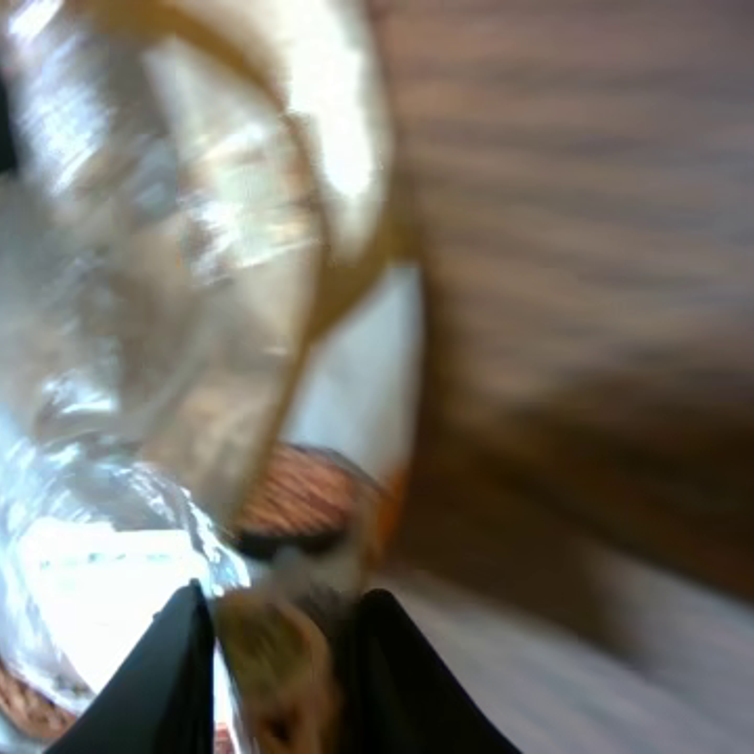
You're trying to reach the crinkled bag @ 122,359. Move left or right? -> left
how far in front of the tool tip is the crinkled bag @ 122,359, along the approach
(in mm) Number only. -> 38
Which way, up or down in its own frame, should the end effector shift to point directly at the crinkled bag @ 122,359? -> up
